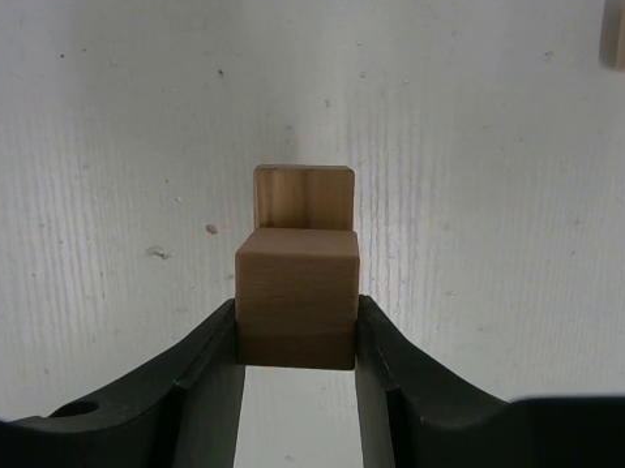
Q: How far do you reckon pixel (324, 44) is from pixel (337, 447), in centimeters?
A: They're about 20.2 cm apart.
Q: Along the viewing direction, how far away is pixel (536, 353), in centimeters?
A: The camera is 26.6 cm from pixel (536, 353).
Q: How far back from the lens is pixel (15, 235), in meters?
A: About 0.238 m.
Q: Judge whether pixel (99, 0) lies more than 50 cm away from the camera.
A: No.
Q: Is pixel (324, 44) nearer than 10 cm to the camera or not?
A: No.
